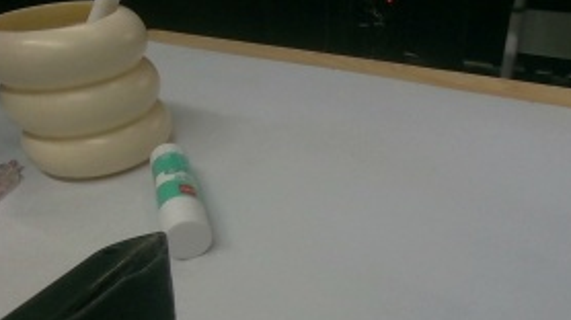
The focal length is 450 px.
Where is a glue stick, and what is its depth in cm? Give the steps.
Position in the image: (183, 216)
Opposite edges: (159, 205), (197, 195)
Size in pixels = sqrt((197 - 159)^2 + (205 - 195)^2) = 39 px
Real size ≈ 2.1 cm
Distance from the camera = focal length * real size / size in pixels = 450 * 2.1 / 39 = 24.2 cm
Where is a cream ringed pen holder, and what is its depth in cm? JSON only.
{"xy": [74, 72], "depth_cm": 26.6}
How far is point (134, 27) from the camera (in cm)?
29.0
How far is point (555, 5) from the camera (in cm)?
149.5
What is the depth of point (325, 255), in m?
0.245
